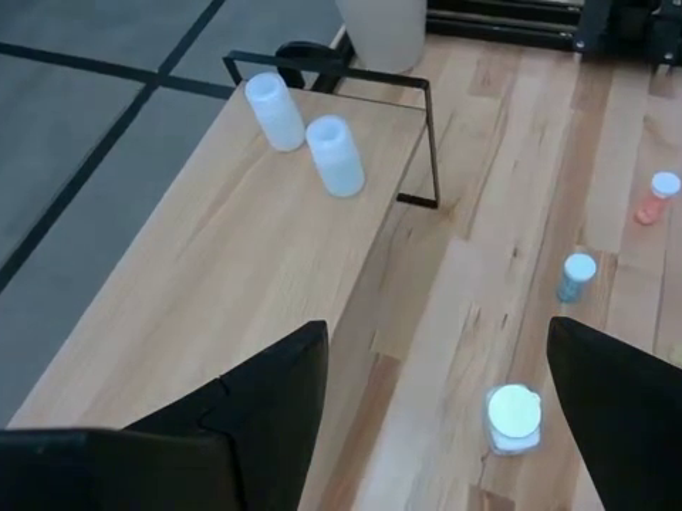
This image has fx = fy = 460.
<question>to reach the round white cap near (515, 403) the gripper should move how much each direction in its frame
Report lengths in cm. A rough figure will do. Return JSON. Use signs: + is right and down and forward.</question>
<answer>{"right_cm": 8, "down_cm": 17, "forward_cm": 19}</answer>
<question>What does the arm have to do, in the gripper's frame, to bring its fingertips to the chunky white bottle near (269, 97), in cm? A rough figure will do. Return JSON. Use signs: + is right and down and forward.</question>
<answer>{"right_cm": -11, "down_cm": -5, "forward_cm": 29}</answer>
